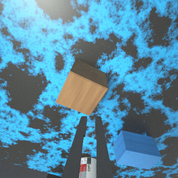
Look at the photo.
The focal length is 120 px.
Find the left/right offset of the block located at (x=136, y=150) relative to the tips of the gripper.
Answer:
0.08 m right
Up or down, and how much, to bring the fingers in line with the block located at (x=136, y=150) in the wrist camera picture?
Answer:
0.12 m down
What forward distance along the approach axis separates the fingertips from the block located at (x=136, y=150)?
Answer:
approx. 0.04 m
